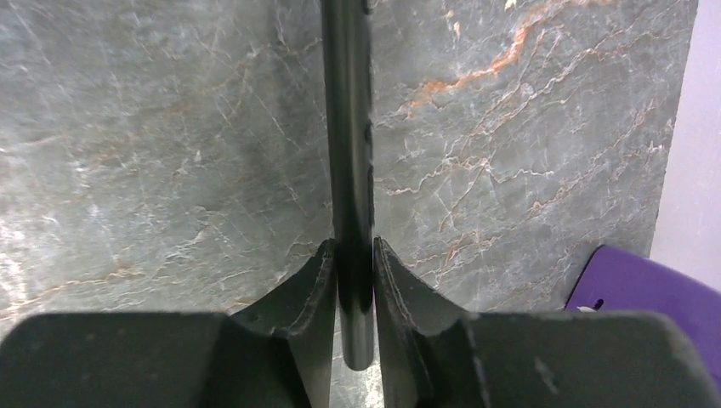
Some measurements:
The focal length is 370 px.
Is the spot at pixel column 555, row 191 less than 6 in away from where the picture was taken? nope
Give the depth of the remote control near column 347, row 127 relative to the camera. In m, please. 0.118 m
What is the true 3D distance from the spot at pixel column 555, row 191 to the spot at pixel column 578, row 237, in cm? 4.7 cm
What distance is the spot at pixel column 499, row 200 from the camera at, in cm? 21.2 cm
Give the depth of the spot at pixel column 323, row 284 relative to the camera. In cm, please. 9.9 cm
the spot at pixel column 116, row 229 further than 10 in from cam nope
